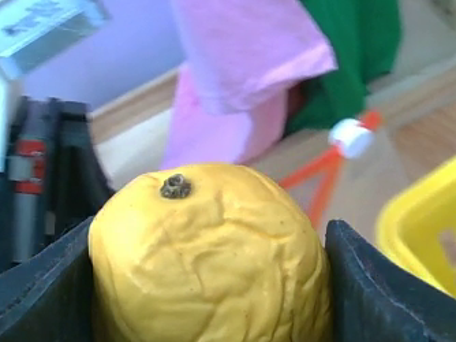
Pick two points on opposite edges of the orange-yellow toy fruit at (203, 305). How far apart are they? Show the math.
Actual size: about 5.3 cm
Edge pixels: (93, 313), (330, 297)
Size in the image = sqrt((330 - 93)^2 + (313 - 297)^2) = 238 px
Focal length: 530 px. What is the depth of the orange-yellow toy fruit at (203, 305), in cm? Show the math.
Distance from the camera = focal length * actual size / size in the image = 530 * 5.3 / 238 = 11.8 cm
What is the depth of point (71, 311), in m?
0.111
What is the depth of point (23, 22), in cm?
18.5
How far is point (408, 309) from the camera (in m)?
0.085
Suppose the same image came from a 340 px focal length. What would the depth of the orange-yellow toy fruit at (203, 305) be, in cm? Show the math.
Distance from the camera = focal length * actual size / size in the image = 340 * 5.3 / 238 = 7.6 cm
